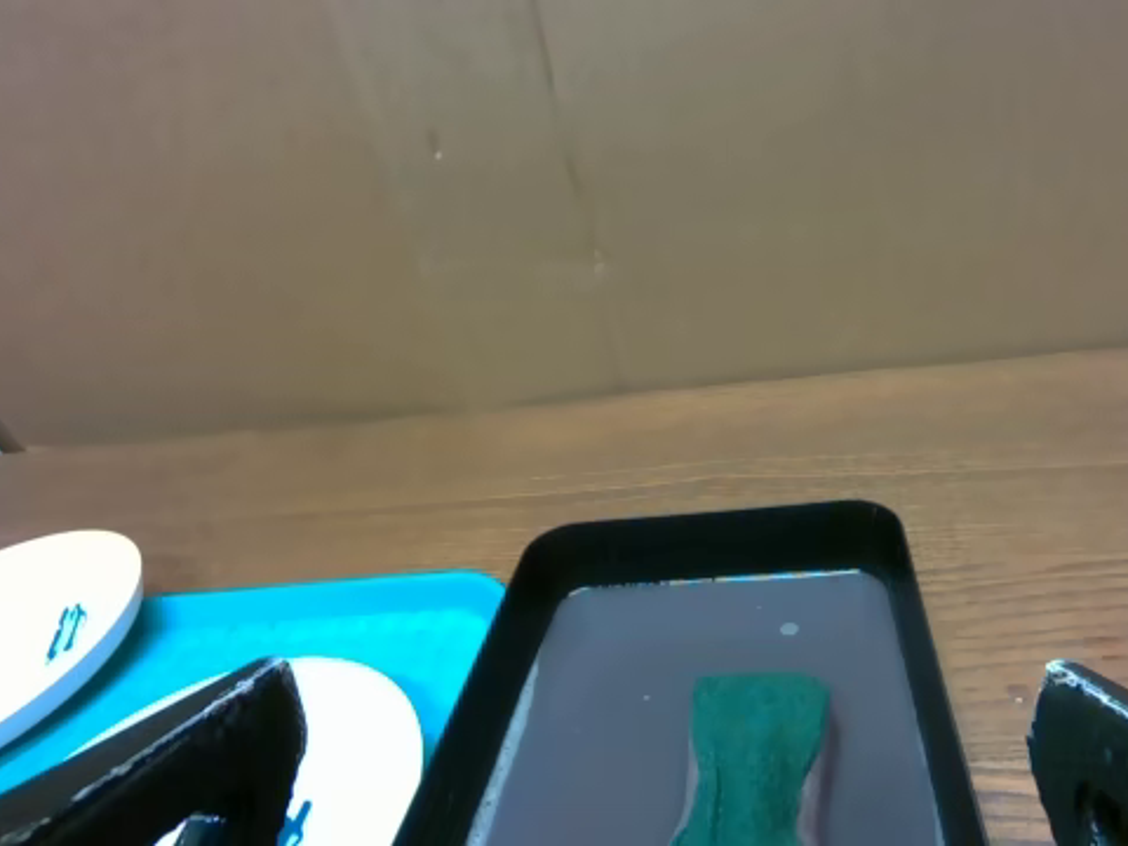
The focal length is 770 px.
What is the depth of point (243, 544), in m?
0.540
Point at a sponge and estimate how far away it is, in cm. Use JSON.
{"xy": [755, 741], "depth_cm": 27.5}
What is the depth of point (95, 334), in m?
0.736
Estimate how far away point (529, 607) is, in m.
0.386
